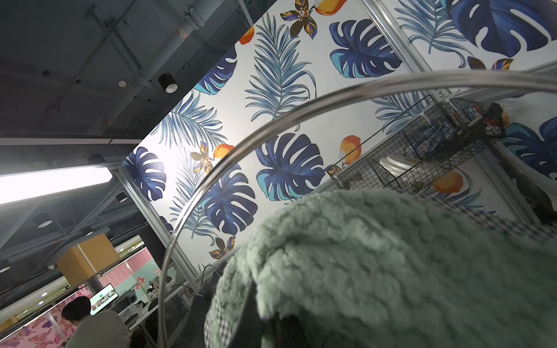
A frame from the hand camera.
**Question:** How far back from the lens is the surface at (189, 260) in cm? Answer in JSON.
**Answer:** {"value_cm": 79.6}

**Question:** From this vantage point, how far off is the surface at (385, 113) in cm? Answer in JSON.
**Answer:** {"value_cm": 60.8}

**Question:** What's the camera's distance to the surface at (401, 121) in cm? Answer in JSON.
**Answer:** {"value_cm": 59.6}

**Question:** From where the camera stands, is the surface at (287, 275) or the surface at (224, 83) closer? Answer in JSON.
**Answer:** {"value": "surface at (287, 275)"}

